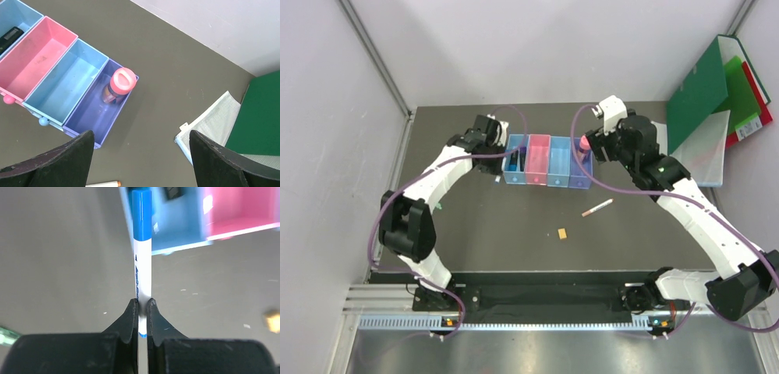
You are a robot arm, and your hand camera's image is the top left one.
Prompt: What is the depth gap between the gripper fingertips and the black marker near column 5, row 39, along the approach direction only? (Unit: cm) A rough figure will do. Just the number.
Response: 28

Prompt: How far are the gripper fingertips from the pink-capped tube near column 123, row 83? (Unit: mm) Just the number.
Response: 190

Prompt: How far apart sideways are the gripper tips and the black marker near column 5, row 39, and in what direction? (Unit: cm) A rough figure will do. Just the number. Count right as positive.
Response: -29

